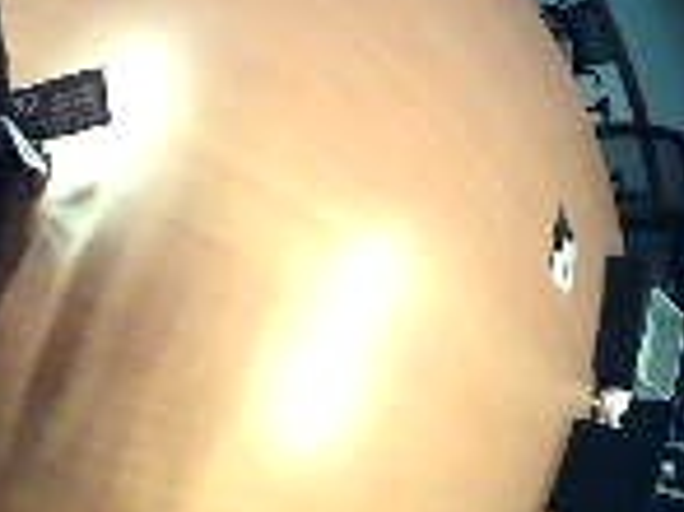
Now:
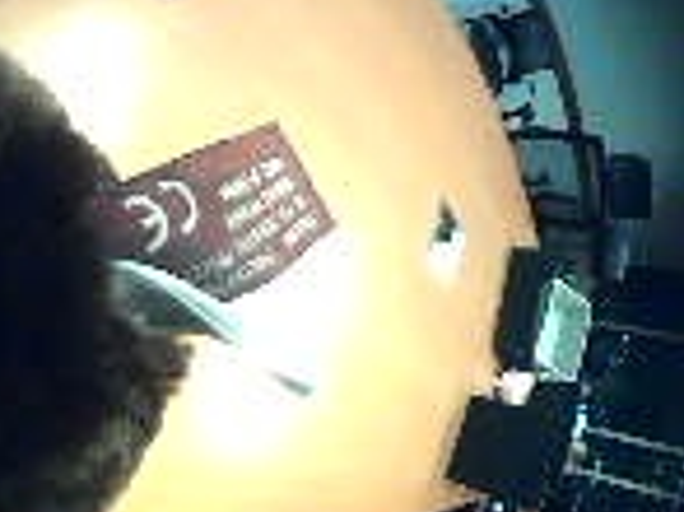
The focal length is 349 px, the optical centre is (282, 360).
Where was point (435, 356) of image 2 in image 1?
[549, 377]
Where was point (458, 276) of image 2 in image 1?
[571, 288]
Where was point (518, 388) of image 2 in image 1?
[617, 409]
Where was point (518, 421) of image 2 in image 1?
[617, 444]
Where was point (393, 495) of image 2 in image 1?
out of view
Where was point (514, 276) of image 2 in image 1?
[609, 287]
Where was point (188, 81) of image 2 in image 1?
[313, 47]
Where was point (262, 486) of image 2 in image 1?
out of view
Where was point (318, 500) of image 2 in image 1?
out of view
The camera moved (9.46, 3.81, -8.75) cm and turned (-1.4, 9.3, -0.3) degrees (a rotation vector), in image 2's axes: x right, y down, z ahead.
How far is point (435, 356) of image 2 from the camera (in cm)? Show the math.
Match in image 1: (549, 377)
Lens distortion: too large to triangulate
Depth by eye: about 79.5 cm
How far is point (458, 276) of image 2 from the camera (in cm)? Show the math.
Match in image 1: (571, 288)
Lens distortion: too large to triangulate
Depth by eye: about 81.0 cm
